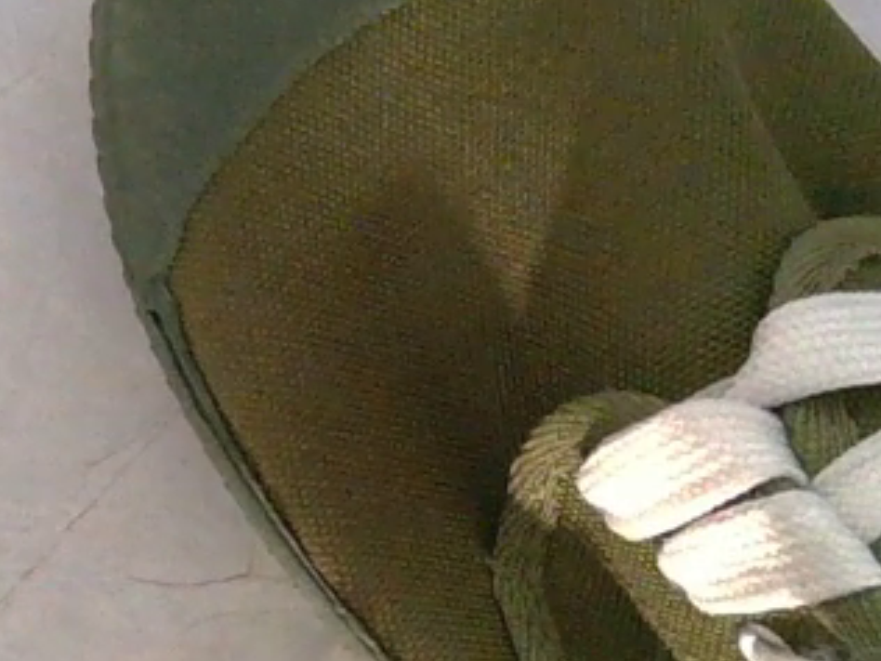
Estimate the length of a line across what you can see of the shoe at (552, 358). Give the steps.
Physical size ≈ 9.5 cm
Opposite edges: (313, 579), (875, 61)
Apparent size = √((875 - 313)² + (579 - 61)²) = 764 px
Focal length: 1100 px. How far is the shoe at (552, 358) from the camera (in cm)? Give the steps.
Distance from the camera = focal length · physical size / apparent size = 1100 · 9.5 / 764 = 13.7 cm
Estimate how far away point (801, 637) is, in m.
0.11
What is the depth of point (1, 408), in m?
0.16
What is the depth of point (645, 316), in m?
0.12
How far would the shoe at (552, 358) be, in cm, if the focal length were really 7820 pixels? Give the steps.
Distance from the camera = focal length · physical size / apparent size = 7820 · 9.5 / 764 = 97.2 cm
